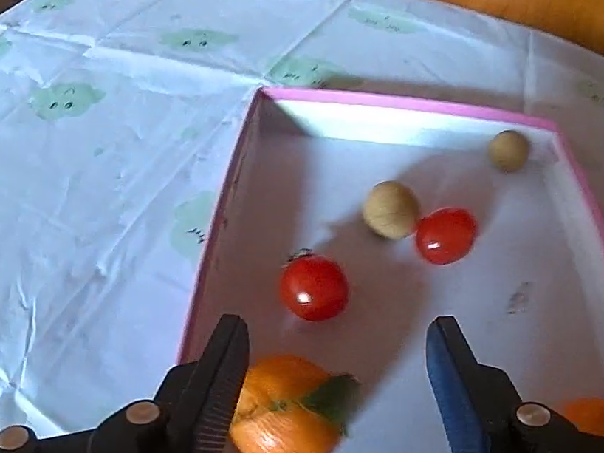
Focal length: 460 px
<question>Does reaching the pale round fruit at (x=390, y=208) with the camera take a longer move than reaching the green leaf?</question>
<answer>Yes</answer>
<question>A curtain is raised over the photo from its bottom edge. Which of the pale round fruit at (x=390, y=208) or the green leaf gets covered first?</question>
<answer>The green leaf</answer>
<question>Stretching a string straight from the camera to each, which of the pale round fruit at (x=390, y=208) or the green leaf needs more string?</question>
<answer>The pale round fruit</answer>
